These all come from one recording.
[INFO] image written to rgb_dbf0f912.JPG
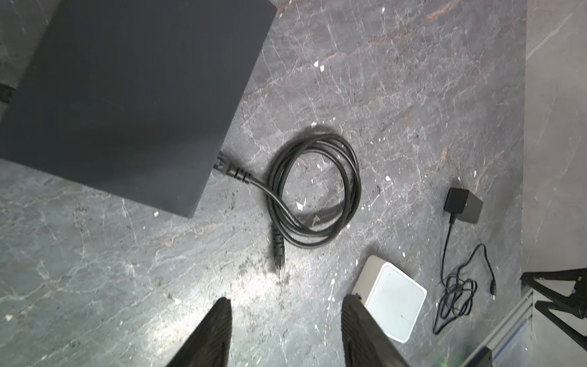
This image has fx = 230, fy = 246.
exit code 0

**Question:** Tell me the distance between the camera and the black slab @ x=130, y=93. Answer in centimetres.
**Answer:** about 13.2 cm

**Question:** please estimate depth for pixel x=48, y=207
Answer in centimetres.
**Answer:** about 13.8 cm

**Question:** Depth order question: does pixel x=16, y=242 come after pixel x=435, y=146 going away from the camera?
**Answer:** no

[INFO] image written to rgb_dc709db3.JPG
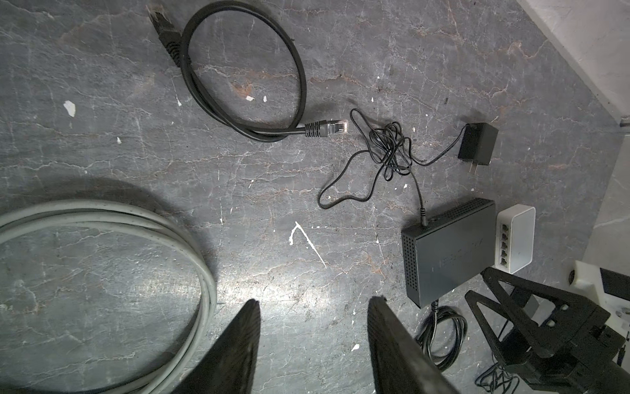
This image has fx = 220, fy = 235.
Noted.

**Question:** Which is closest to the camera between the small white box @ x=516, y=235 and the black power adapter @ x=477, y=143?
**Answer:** the black power adapter

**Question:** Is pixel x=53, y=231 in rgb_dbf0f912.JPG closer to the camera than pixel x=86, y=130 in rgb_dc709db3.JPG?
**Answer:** yes

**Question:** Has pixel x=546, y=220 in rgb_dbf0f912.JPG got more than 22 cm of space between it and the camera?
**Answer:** yes

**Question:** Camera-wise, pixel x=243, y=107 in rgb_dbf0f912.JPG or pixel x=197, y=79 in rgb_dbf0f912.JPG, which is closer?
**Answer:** pixel x=197, y=79 in rgb_dbf0f912.JPG

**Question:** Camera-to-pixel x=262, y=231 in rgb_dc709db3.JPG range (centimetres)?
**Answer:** about 23.1 cm

